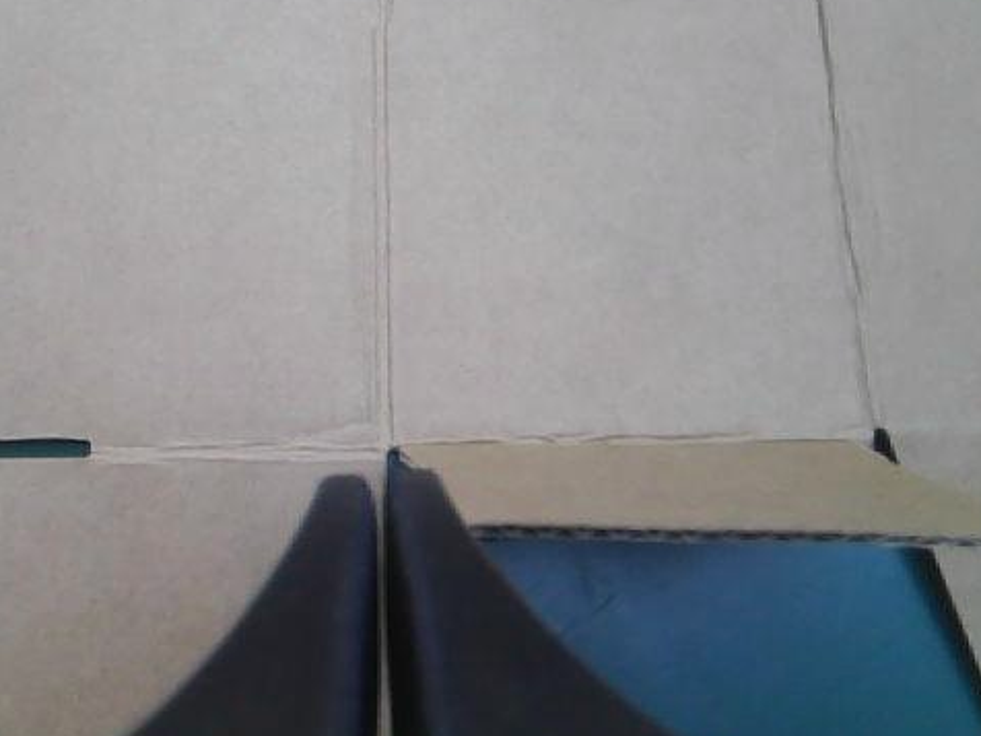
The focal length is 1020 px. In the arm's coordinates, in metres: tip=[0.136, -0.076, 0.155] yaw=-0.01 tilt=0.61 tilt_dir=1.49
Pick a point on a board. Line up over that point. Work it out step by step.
Board: pixel (132, 147)
Where the gripper would land: (355, 545)
Gap right in the picture ≈ -0.051 m
Gap up in the picture ≈ 0.092 m
Picture right, in the arm's axes = (cos(yaw), sin(yaw)) = (cos(-0.01), sin(-0.01)) = (1.000, -0.010)
Picture up, in the arm's axes = (-sin(yaw), cos(yaw)) = (0.010, 1.000)
Move = gap right × picture right + gap up × picture up = -0.051 × (1.000, -0.010) + 0.092 × (0.010, 1.000) = (-0.050, 0.093) m
Target = tip + move = (0.136, -0.076) + (-0.050, 0.093) = (0.086, 0.017) m
Length of the move = √((-0.050)² + 0.093²) = 0.106 m
Lined up before moving (within 0.02 m)? 0.106 ≥ 0.02, so no
